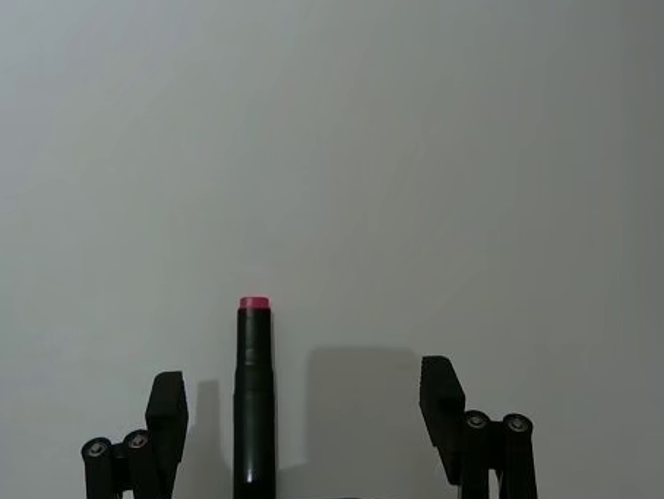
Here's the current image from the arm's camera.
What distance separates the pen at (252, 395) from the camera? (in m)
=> Close to 0.223 metres.
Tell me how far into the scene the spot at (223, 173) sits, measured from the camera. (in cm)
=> That's 26.6 centimetres.
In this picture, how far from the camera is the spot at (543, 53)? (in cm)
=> Depth: 32.0 centimetres.
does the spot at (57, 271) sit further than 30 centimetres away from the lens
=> no
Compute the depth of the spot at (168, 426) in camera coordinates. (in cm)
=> 15.1 centimetres.
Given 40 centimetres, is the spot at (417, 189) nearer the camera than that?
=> yes
